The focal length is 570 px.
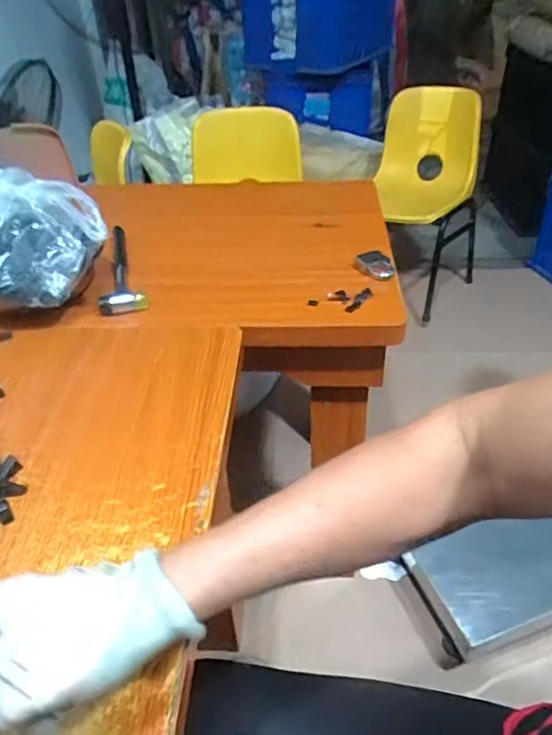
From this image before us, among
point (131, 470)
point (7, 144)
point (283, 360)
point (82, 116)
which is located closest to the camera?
point (131, 470)

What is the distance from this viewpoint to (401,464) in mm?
336

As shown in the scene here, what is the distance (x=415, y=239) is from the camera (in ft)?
7.344

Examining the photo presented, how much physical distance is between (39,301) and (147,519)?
12.85 inches

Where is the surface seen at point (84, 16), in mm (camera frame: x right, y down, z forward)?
(-739, -1353, 2186)

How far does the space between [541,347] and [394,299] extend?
116.1 centimetres

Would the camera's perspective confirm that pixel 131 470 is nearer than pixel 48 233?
Yes

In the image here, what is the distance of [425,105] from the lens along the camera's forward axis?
182.1 centimetres

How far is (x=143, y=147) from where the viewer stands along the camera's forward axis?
82.61 inches

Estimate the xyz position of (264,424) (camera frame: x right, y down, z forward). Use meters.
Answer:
(-0.027, 0.135, 1.341)

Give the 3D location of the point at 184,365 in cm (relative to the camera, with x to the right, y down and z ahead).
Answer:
(-10.1, -0.3, 63.2)

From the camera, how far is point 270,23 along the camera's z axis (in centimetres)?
200.7

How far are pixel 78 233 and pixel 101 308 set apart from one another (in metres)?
0.093

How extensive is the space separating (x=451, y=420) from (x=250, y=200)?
73.7cm

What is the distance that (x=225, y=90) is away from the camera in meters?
2.676

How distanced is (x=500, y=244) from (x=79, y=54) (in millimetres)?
1814

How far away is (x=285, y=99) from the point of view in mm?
2500

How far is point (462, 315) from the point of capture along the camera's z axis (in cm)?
176.1

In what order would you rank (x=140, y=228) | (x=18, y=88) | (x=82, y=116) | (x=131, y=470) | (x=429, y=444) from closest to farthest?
(x=429, y=444)
(x=131, y=470)
(x=140, y=228)
(x=18, y=88)
(x=82, y=116)

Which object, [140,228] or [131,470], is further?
[140,228]

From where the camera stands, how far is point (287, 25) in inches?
80.98

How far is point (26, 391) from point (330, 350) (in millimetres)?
354

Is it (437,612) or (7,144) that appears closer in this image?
(437,612)
